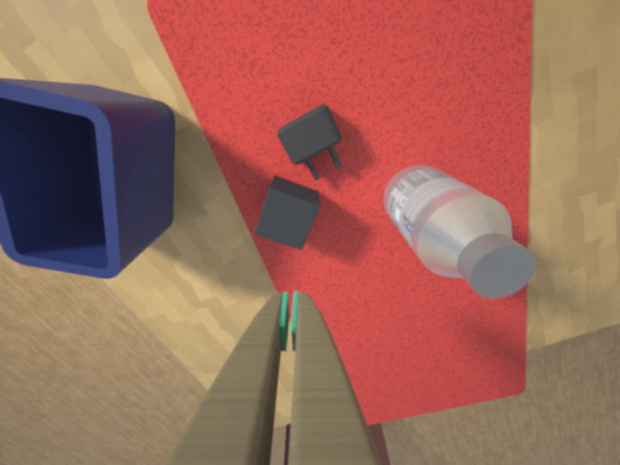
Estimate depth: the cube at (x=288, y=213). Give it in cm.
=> Approx. 20.2 centimetres
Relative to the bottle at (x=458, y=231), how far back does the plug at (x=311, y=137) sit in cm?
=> Approx. 4.7 centimetres
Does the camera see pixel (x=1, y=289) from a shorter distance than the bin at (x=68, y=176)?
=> No
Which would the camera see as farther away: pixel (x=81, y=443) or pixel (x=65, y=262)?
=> Pixel (x=81, y=443)
